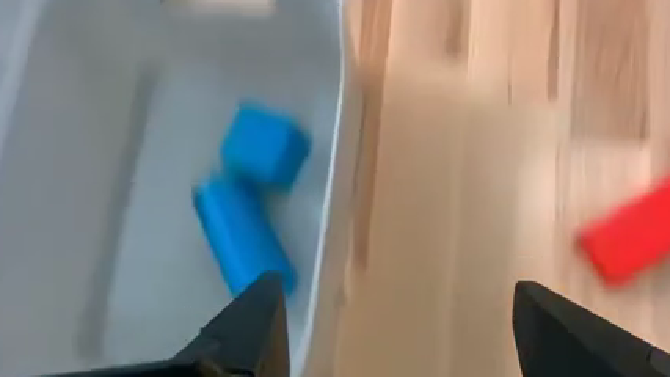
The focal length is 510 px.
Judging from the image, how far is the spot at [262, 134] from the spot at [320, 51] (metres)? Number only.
0.061
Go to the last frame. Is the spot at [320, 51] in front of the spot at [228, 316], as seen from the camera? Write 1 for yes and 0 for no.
0
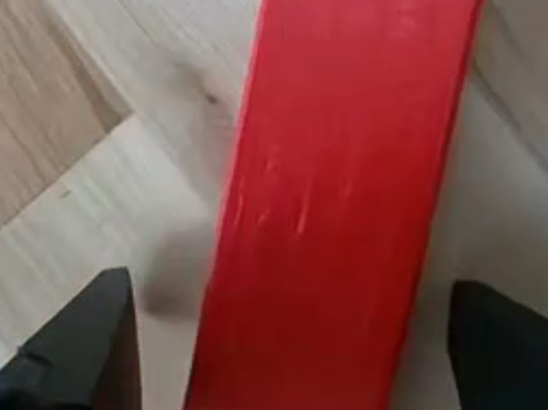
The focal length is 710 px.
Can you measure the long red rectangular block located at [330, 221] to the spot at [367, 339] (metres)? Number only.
0.015
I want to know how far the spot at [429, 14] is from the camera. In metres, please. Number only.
0.082
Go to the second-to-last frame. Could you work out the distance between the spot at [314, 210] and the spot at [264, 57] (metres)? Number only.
0.088
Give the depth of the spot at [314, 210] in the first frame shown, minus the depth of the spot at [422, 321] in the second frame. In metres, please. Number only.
0.163
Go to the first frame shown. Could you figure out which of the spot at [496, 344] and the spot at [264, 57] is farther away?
spot at [264, 57]
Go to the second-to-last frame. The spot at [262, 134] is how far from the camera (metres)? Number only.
0.249
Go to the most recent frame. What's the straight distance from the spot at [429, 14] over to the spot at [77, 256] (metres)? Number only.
0.063
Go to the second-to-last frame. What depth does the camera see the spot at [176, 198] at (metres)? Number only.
0.283
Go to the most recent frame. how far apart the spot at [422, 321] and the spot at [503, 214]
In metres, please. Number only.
0.019
